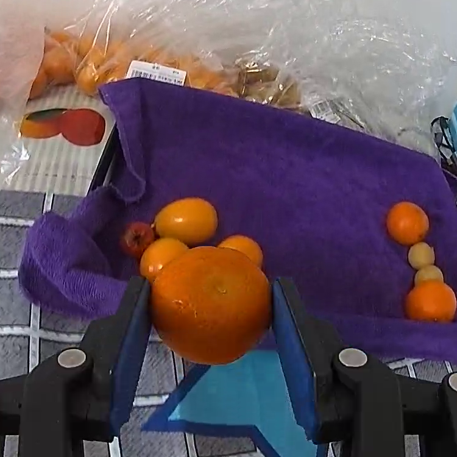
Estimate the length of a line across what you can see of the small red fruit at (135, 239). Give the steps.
True size ~ 2.4 cm
Edge pixels: (124, 253), (148, 223)
Apparent size = sqrt((148 - 124)**2 + (253 - 223)**2) = 38 px
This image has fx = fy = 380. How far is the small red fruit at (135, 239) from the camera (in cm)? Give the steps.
Distance = focal length * true size / apparent size = 380 * 2.4 / 38 = 24.0 cm
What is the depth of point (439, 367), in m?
0.230
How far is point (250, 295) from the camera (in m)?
0.107
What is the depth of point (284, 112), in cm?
34.3
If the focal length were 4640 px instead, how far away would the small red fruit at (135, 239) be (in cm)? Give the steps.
Distance = focal length * true size / apparent size = 4640 * 2.4 / 38 = 293.1 cm
